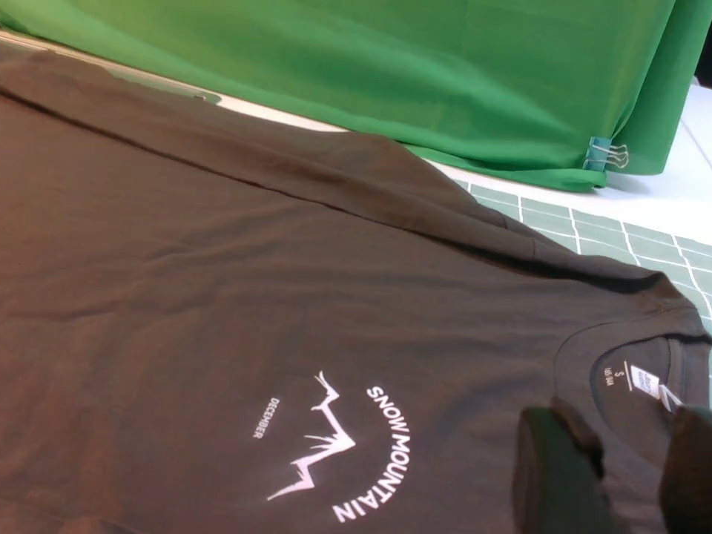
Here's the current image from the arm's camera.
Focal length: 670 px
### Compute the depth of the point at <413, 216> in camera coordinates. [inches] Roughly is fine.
22 inches.

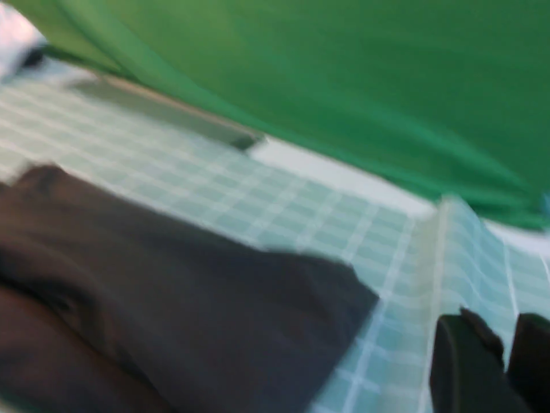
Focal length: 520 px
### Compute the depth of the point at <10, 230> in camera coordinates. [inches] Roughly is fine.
14 inches.

